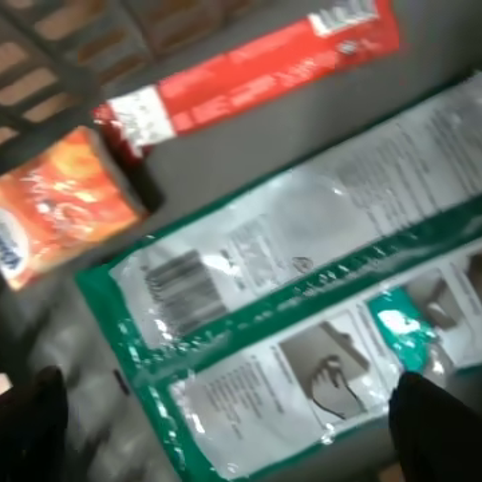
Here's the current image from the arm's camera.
Tell me the sideways distance I'd have to cover to line up with the red bar wrapper at [348, 34]. (in centimeters)
right 5.8 cm
side-to-side offset of the orange-edged packet at [59, 205] from fingertips
(in centimeters)
left 7.9 cm
If the hand keeps moving straight where it points, how far until the fingertips are level with the orange-edged packet at [59, 205] in centimeters?
11.7 cm
